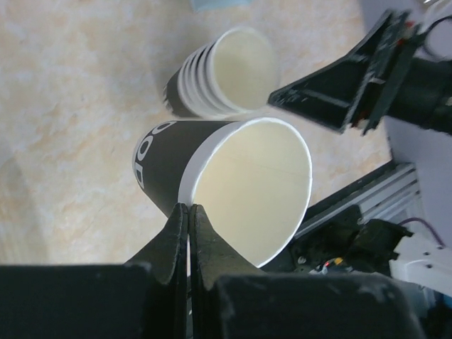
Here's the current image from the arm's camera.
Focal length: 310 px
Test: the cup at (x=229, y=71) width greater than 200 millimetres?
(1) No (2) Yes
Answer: 1
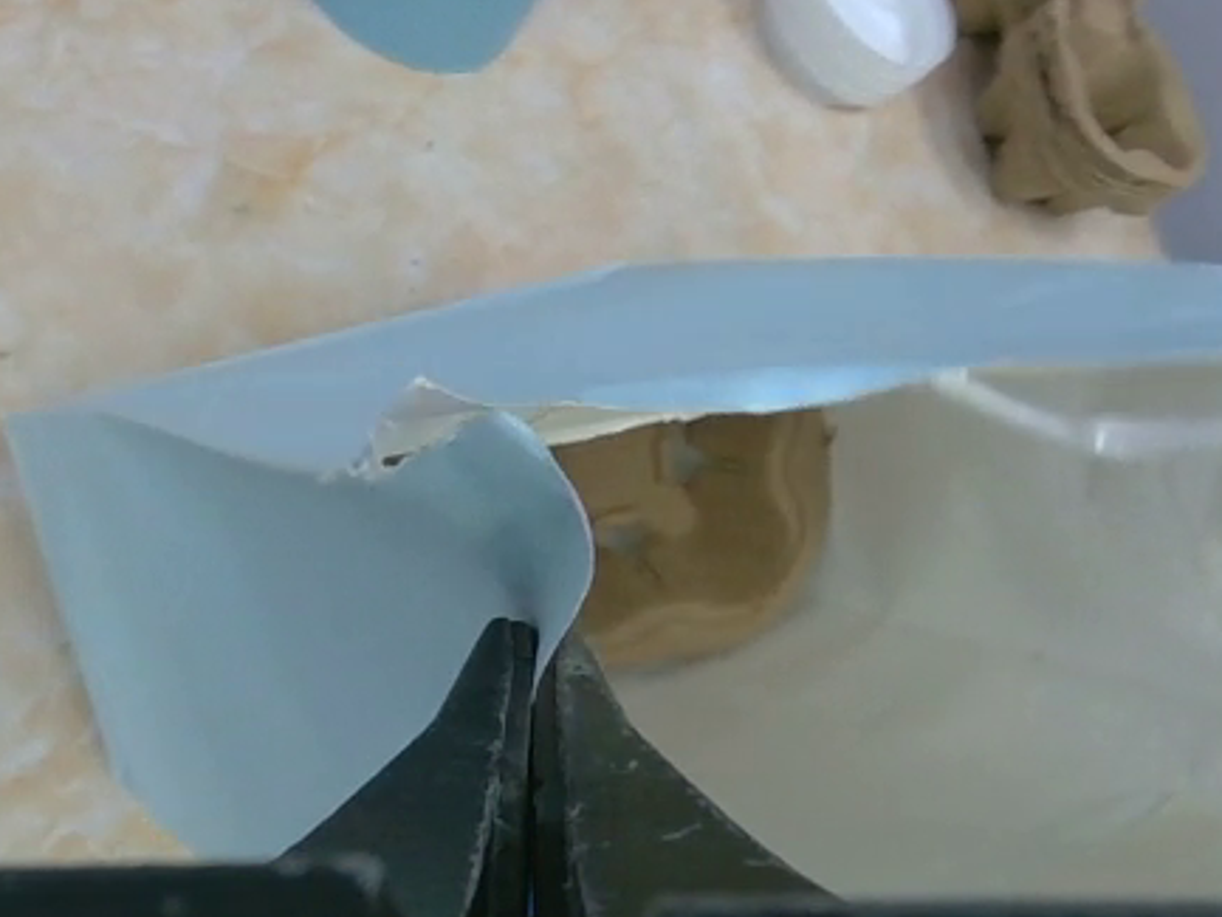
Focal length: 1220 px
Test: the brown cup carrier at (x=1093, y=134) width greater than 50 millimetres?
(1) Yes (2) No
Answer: 1
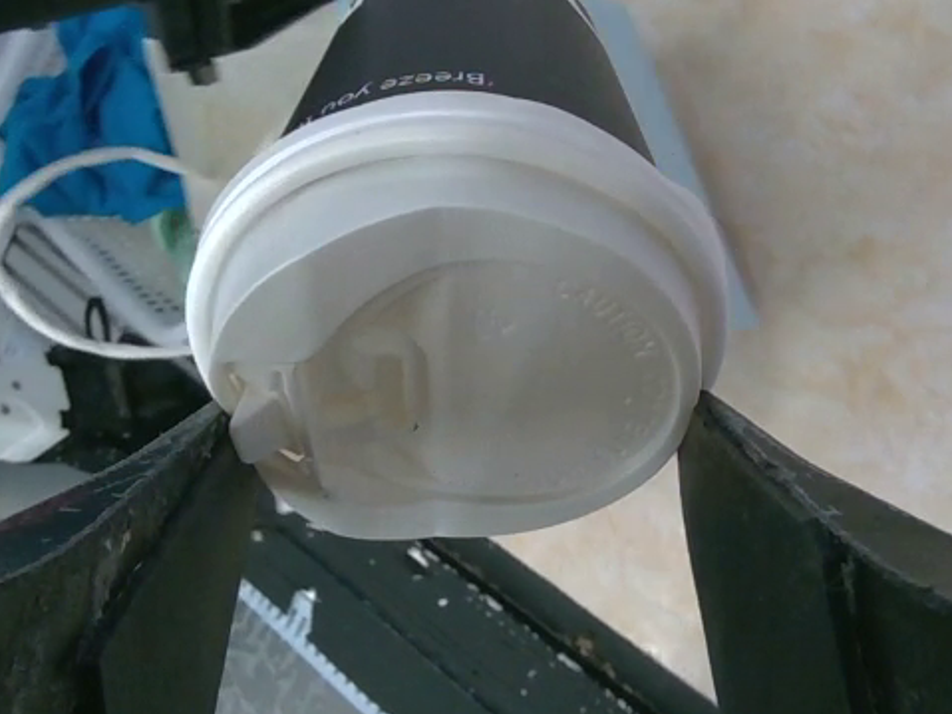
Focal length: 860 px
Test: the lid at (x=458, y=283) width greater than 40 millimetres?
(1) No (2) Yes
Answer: 2
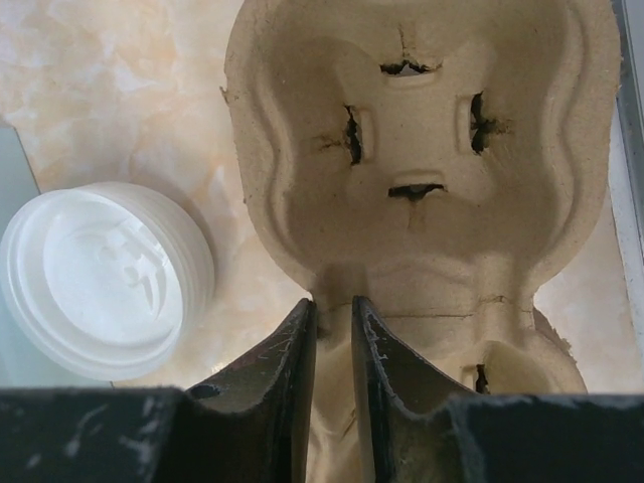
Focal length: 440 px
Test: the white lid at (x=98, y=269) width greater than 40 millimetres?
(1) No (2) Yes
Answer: 2
